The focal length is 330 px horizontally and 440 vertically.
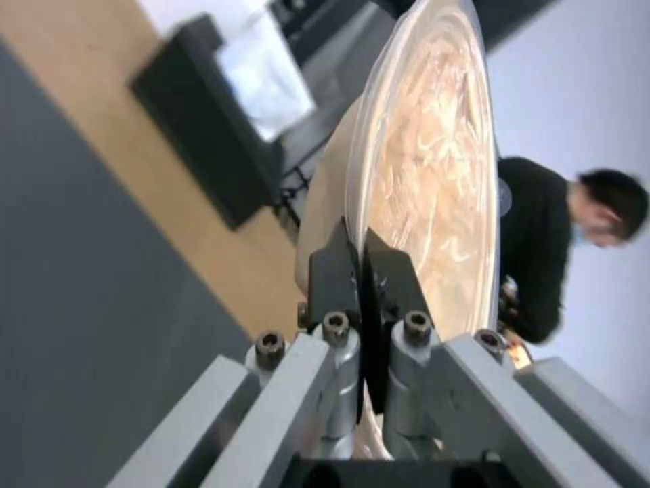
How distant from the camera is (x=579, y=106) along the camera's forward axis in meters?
2.475

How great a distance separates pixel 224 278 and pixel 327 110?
2435mm

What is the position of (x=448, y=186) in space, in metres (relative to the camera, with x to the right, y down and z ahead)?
(0.077, -0.027, 0.203)

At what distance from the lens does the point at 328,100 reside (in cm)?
266.3

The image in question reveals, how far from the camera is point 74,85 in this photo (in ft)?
1.069

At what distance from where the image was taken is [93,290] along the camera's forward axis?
0.855 feet

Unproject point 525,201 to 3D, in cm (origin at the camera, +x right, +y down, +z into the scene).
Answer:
(65.2, -10.2, 105.6)

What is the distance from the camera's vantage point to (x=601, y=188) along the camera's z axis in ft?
3.413

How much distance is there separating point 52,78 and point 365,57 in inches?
58.92

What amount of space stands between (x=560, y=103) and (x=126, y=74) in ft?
9.711

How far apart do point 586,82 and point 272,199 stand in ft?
9.630

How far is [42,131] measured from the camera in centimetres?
27.5

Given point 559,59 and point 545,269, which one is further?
point 559,59

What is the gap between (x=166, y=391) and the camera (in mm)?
285

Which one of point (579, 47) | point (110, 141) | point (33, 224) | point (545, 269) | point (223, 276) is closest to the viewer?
point (33, 224)

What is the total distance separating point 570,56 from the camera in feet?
7.677

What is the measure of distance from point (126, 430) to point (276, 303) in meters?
0.283

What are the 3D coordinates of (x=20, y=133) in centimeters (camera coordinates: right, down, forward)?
(-23.8, -6.5, 25.8)

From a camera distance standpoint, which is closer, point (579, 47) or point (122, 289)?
point (122, 289)

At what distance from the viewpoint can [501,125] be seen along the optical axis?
250.0 centimetres

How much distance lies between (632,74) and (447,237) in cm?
322.8

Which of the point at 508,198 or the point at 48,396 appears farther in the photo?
the point at 508,198

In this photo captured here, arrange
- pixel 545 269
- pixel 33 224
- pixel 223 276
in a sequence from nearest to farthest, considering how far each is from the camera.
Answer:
pixel 33 224, pixel 223 276, pixel 545 269
